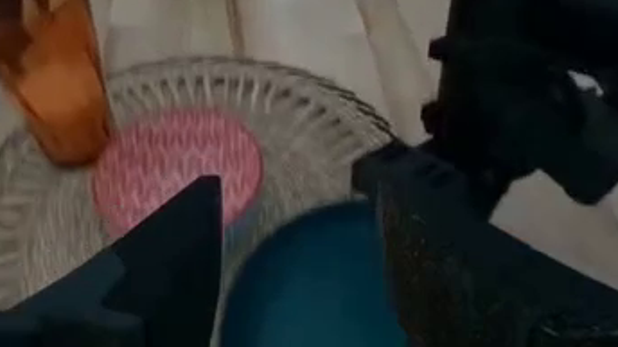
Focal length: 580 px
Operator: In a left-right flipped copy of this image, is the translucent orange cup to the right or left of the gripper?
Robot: right
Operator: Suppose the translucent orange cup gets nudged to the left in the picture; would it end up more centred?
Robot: no
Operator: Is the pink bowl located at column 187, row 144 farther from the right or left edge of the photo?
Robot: right
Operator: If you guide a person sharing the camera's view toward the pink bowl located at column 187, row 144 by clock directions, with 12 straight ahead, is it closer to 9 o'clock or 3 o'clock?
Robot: 9 o'clock
